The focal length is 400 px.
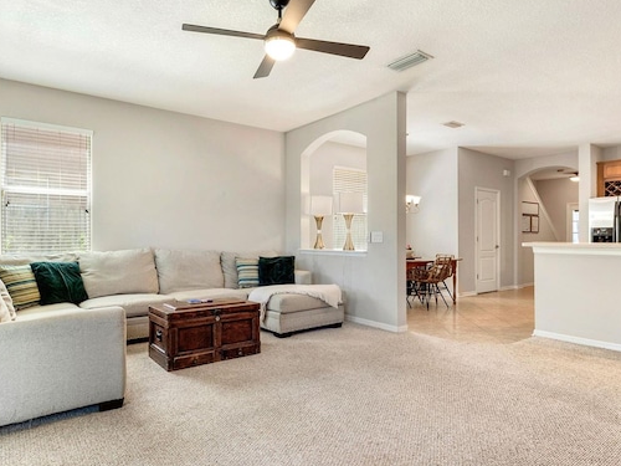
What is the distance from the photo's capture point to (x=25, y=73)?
3849 mm

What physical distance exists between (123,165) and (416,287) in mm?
4959

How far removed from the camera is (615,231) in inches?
277

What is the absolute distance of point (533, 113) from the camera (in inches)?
220

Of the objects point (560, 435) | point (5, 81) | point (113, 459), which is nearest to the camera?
point (113, 459)

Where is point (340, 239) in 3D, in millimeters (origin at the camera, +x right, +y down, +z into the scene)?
(496, 107, 6870)

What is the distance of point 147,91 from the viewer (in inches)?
174

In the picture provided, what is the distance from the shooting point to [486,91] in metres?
4.68

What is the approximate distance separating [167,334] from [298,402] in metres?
1.26

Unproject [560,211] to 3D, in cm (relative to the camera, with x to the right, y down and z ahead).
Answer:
(619, -52, 1052)

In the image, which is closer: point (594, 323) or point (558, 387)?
point (558, 387)

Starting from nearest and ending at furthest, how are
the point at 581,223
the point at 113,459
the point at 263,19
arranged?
1. the point at 113,459
2. the point at 263,19
3. the point at 581,223

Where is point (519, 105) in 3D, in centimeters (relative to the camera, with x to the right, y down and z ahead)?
(257, -158, 520)

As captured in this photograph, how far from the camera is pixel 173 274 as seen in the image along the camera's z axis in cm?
473

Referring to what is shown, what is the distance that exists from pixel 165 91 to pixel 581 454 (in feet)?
15.3

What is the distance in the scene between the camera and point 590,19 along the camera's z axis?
10.3 feet

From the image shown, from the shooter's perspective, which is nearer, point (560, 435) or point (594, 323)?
point (560, 435)

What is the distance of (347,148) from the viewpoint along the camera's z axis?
278 inches

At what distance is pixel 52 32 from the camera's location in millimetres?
3087

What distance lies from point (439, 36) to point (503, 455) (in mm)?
2976

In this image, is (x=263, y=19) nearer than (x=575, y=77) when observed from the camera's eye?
Yes

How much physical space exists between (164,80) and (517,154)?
707 centimetres

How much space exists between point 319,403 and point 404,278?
2395 millimetres
